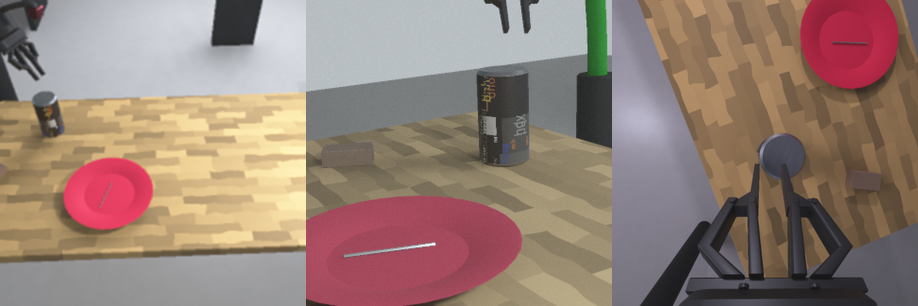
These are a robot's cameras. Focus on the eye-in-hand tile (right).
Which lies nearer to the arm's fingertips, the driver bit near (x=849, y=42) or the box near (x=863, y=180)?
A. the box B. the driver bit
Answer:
A. the box
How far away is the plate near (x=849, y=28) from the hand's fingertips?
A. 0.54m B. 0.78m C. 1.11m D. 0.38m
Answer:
D. 0.38m
